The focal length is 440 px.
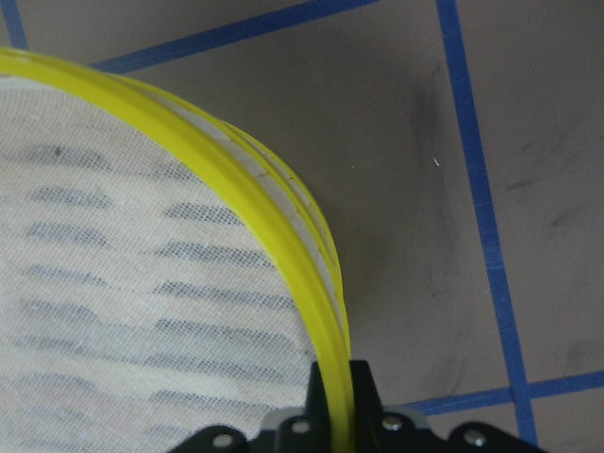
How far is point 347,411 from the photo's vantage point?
0.124 metres

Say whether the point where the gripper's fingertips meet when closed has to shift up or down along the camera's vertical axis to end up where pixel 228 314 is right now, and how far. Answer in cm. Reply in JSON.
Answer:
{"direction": "up", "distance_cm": 2.8}

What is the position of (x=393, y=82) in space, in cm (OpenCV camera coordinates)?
(4.7, -7.7, 23.8)

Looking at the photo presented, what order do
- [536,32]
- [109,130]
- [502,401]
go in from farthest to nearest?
[502,401]
[536,32]
[109,130]

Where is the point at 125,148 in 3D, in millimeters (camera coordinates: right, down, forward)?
(-60, -25, 144)

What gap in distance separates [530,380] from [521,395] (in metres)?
0.011

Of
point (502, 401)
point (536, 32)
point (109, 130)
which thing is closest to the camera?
point (109, 130)

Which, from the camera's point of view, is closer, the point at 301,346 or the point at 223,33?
the point at 301,346

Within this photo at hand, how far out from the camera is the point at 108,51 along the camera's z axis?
0.251m

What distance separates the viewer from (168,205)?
14.8 cm

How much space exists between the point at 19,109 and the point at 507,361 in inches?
10.48

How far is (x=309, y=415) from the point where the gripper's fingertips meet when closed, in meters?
0.046

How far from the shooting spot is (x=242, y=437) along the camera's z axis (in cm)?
10.7

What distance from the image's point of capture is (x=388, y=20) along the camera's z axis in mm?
234

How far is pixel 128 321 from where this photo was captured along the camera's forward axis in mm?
158

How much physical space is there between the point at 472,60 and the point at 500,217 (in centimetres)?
8.6

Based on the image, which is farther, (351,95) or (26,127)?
(351,95)

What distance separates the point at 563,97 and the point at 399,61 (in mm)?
89

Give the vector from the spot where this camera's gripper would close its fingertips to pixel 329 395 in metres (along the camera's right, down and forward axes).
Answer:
(-0.005, -0.012, -0.038)

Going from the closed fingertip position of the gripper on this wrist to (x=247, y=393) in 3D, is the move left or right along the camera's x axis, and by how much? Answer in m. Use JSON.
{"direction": "left", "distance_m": 0.032}

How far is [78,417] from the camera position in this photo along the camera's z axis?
0.165 metres

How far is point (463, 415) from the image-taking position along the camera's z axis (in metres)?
0.261

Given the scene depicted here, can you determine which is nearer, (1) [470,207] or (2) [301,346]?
(2) [301,346]

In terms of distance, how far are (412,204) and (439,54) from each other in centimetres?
8.2

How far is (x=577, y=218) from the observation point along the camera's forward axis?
0.239m

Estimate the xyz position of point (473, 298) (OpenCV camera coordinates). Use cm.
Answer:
(9.5, 4.3, 25.1)

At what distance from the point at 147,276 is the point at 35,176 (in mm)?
52
